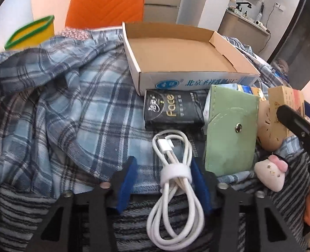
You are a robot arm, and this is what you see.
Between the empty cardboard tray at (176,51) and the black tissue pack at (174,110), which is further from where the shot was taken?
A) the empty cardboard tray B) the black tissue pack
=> A
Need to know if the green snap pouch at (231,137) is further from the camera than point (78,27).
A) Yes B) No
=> B
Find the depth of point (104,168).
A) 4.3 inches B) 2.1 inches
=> A
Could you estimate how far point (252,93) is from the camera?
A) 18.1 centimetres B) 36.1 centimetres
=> A
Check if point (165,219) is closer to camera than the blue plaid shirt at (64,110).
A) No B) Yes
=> B
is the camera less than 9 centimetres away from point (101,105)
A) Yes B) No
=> B
